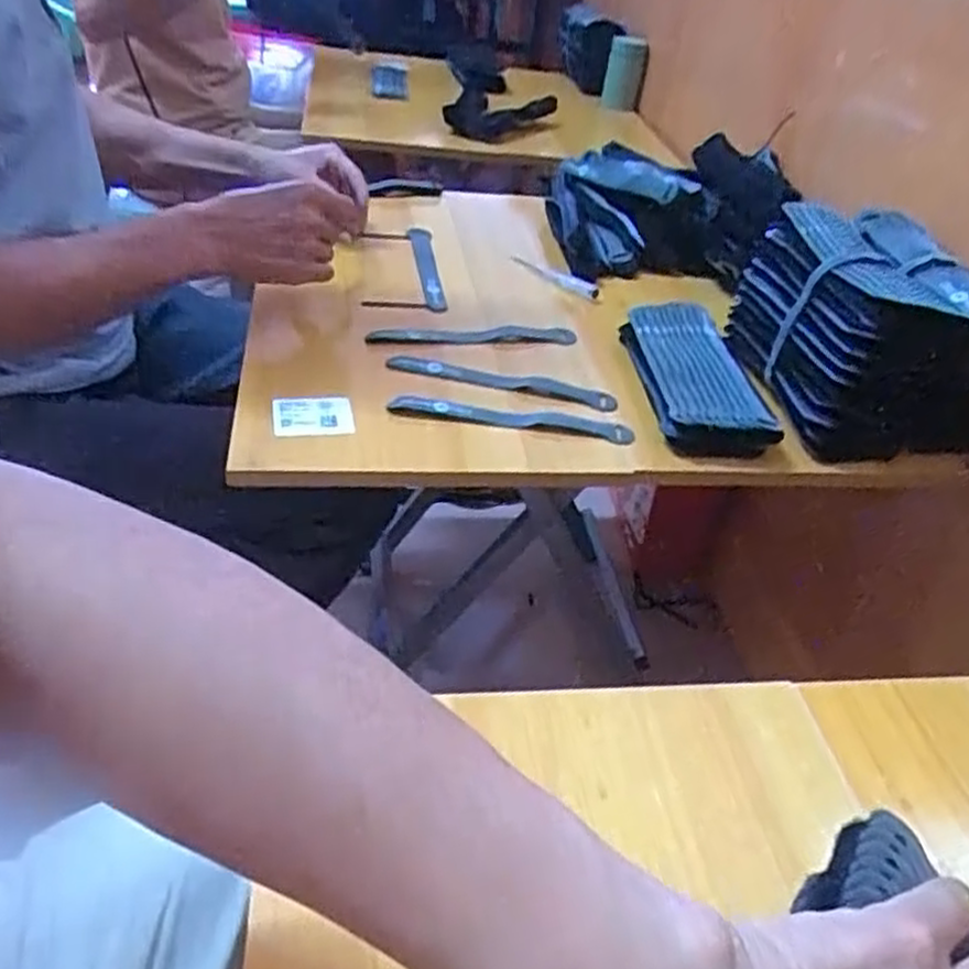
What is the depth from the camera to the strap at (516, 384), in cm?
71.6
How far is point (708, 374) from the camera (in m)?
0.71
